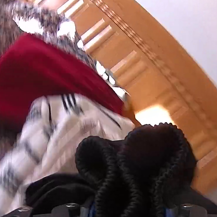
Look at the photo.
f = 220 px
distance camera the dark red cloth at column 33, row 82
(in inches) Roughly is fine. Its depth is about 14 inches.
Which is more close to camera, the wooden headboard at column 156, row 58 or the spot at column 70, row 39? It looks like the spot at column 70, row 39 is nearer.
Looking at this photo, is the spot at column 23, row 55 or the spot at column 212, row 7 farther from where the picture was taken? The spot at column 212, row 7 is further.
Estimate depth: the spot at column 161, row 32. (in inches) Roughly is fine. Roughly 28 inches.
When you look at this picture and think about how far things are from the camera, which would you say is nearer, the spot at column 74, row 37 or the spot at column 208, row 52? Should be the spot at column 74, row 37.
Distance of the spot at column 142, row 32 from the lens in inches? Roughly is fine. Depth: 29 inches.
